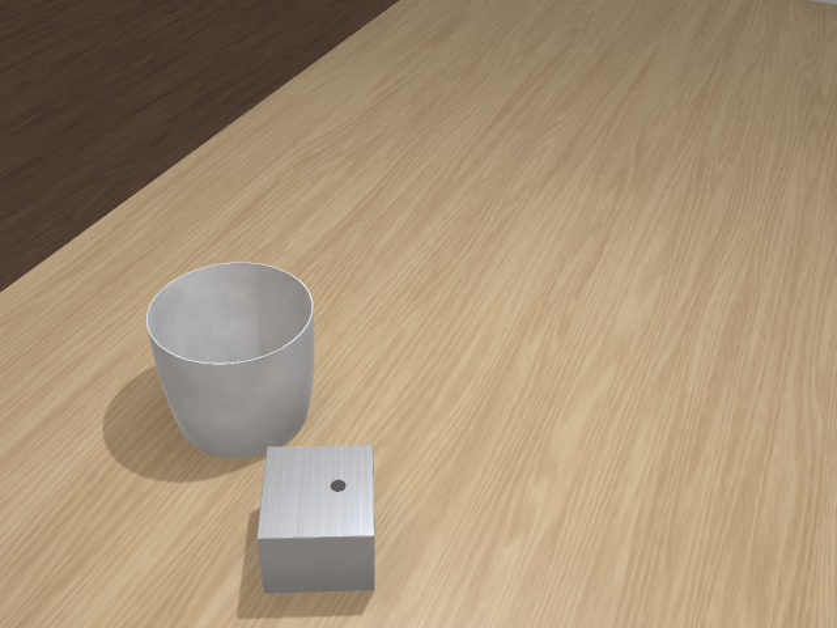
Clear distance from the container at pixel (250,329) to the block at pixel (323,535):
4.0 centimeters
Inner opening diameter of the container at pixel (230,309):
12.0 centimeters
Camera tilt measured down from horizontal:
38°
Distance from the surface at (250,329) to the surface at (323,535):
24.0 centimeters
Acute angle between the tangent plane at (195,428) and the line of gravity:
8°
